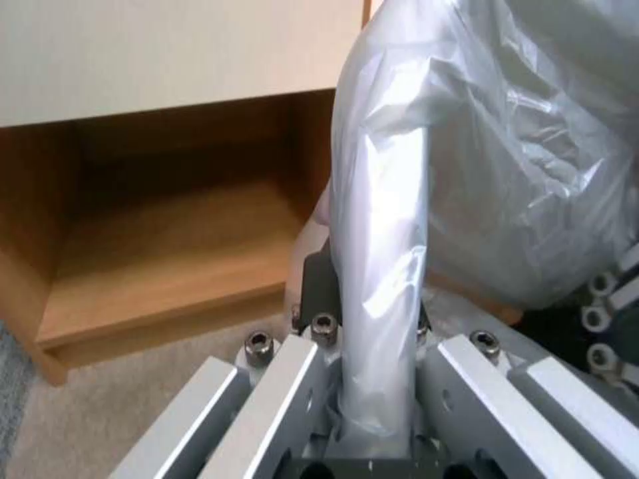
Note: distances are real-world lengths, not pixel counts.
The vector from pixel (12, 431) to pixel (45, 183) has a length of 24cm.
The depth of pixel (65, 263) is 46cm.
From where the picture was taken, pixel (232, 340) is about 48cm away.
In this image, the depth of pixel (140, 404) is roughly 42cm.
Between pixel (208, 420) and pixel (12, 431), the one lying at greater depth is pixel (12, 431).
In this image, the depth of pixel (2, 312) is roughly 35cm.
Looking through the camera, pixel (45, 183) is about 45cm away.
